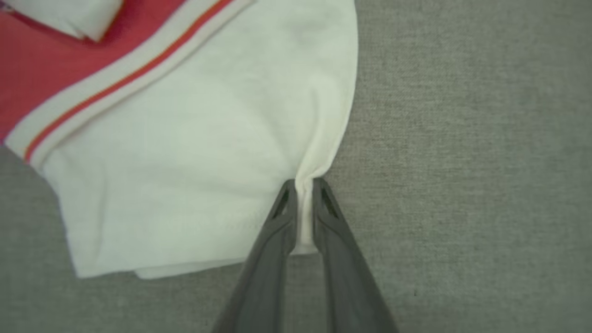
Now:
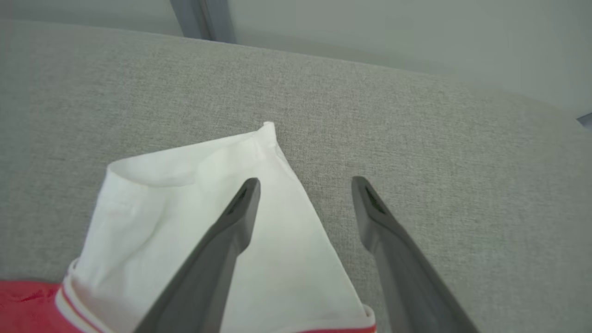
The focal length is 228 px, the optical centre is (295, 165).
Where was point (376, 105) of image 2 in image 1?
out of view
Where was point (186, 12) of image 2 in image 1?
out of view
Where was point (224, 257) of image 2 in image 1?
on the gripper
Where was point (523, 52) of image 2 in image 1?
out of view
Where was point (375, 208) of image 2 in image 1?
on the gripper
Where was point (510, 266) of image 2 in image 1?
out of view
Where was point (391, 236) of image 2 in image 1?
on the gripper
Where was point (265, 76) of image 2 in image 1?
out of view
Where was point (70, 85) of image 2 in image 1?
out of view
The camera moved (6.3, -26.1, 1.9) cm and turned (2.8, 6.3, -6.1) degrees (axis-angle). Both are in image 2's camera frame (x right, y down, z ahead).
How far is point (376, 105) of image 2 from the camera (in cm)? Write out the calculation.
Match in image 1: out of view, so can't triangulate
Depth by eye ≈ 18.9 cm
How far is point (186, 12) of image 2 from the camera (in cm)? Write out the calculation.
Match in image 1: out of view, so can't triangulate
Depth by eye ≈ 41.4 cm
